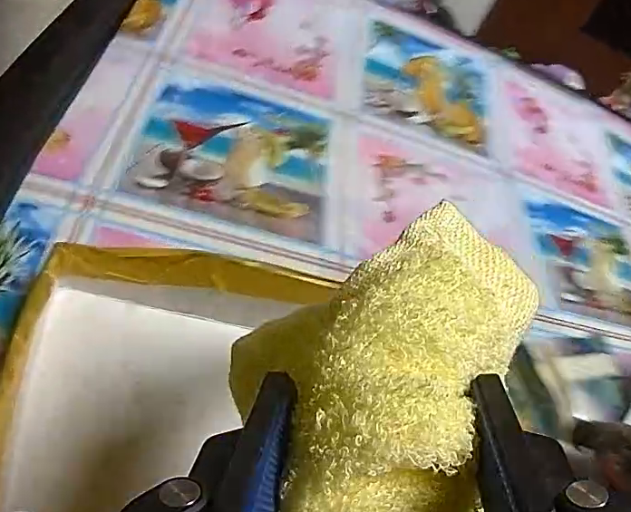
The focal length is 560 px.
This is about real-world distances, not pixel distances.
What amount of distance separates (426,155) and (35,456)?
0.335 meters

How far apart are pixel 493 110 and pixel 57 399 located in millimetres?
431

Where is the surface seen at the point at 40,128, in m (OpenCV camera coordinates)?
(-0.167, -0.076, 0.301)

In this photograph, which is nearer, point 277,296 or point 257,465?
point 257,465

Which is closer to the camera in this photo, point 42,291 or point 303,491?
point 303,491

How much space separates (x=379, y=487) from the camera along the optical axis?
0.088 m

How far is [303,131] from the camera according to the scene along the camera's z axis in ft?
1.258

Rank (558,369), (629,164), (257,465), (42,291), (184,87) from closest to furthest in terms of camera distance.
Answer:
1. (257,465)
2. (42,291)
3. (558,369)
4. (184,87)
5. (629,164)

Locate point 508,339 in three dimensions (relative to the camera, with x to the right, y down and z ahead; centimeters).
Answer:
(4.0, 1.8, 11.1)

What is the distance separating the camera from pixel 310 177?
1.166 feet

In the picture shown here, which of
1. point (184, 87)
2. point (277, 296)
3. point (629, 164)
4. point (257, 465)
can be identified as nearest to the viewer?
point (257, 465)

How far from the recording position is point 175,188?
30.8 cm

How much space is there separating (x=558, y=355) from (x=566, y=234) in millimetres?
152

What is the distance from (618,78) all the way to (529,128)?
4.814ft

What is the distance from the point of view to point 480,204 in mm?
400

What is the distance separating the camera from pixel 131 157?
313mm

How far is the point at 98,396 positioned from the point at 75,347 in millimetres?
25

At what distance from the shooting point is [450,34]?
1.697 ft

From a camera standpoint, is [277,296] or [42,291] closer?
[42,291]

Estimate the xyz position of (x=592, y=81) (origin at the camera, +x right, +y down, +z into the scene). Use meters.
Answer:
(0.909, -0.590, 1.633)

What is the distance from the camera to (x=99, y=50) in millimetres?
364

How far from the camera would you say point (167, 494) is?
0.077 meters

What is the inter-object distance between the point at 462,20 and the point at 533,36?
0.231 m
